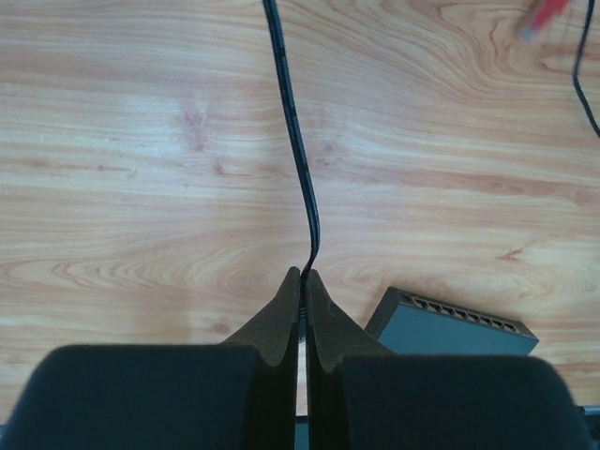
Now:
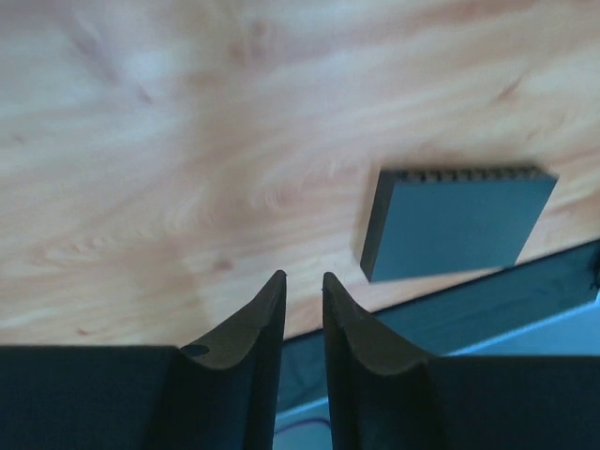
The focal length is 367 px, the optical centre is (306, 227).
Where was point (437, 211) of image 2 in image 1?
[428, 338]
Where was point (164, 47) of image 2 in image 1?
[251, 137]
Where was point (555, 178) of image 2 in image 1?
[537, 338]
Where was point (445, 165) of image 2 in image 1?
[445, 299]
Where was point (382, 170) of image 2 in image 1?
[391, 287]
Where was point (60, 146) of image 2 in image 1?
[131, 184]
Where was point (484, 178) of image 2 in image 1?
[476, 321]
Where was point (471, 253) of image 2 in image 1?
hidden
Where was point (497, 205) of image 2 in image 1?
[481, 349]
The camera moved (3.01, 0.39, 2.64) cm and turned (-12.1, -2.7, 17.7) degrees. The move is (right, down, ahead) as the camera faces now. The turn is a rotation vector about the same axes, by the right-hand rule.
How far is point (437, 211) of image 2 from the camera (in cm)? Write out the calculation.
Match in image 1: (428, 338)
Lens distortion: small
Without the rotation = (428, 338) rotated by (12.1, 2.7, -17.7) degrees = (460, 216)
Parallax in x = 460 - 437 = 23 px
Pixels from centre = 460 - 306 = 154 px
Depth = (focal length × move right - pixels from centre × move ahead) / parallax = (367 × 3.01 - 154 × 2.64) / 23 = (1104.67 - 406.56) / 23 = 698.11 / 23 = 30.4 cm
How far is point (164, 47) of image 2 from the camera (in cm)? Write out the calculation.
Match in image 1: (251, 137)
Lens distortion: small
Without the rotation = (251, 137) rotated by (12.1, 2.7, -17.7) degrees = (226, 72)
Parallax in x = 226 - 164 = 62 px
Pixels from centre = 226 - 306 = -80 px
Depth = (focal length × move right - pixels from centre × move ahead) / parallax = (367 × 3.01 - (-80) × 2.64) / 62 = (1104.67 - (-211.2)) / 62 = 1315.87 / 62 = 21.2 cm
